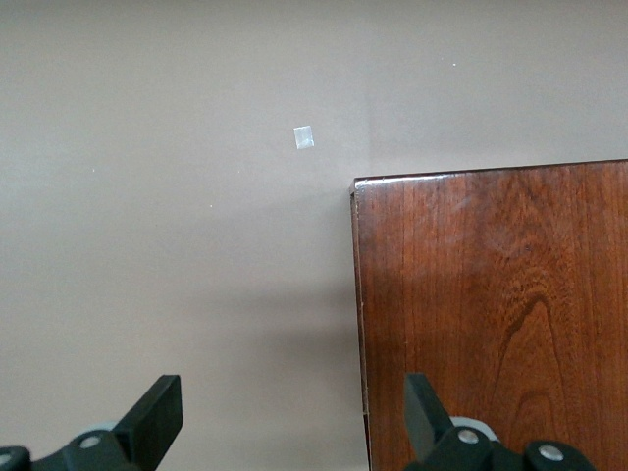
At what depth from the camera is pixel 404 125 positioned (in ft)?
1.723

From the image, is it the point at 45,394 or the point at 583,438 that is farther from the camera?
the point at 45,394

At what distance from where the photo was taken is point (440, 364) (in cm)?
34.3

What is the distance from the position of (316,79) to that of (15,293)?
554 mm

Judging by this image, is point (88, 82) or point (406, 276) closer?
point (406, 276)

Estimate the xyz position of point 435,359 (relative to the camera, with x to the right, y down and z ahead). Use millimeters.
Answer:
(107, 109, 343)

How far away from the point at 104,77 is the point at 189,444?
56.1 cm

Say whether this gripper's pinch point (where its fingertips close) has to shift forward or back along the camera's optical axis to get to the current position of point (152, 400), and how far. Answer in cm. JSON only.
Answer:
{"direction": "back", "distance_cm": 3.6}

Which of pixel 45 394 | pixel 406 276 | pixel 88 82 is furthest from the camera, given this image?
pixel 45 394

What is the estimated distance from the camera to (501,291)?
334mm

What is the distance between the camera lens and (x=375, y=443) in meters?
0.354

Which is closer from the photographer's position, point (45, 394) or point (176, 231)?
point (176, 231)

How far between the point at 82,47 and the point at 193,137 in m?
0.203

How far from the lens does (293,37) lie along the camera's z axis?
20.46 inches

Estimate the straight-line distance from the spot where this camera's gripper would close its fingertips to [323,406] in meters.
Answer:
0.447

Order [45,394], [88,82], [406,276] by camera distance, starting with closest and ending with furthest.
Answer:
1. [406,276]
2. [88,82]
3. [45,394]

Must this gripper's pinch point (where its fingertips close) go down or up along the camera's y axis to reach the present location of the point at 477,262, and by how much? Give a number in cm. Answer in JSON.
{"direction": "up", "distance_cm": 4.2}

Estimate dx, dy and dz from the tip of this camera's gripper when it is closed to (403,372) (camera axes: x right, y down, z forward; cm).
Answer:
(8.9, 5.9, 18.1)

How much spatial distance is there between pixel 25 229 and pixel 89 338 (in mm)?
190

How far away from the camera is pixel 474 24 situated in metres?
0.507

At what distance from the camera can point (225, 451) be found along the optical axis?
1.914 feet

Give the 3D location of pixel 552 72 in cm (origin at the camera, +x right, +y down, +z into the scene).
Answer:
(31.8, -22.6, 50.9)

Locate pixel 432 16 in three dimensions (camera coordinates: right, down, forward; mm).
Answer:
(155, -302, 509)

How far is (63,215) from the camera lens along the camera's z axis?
560 mm

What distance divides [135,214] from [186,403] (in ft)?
0.974

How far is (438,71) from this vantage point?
51.6 centimetres

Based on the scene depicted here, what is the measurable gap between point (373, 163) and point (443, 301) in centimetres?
25.5
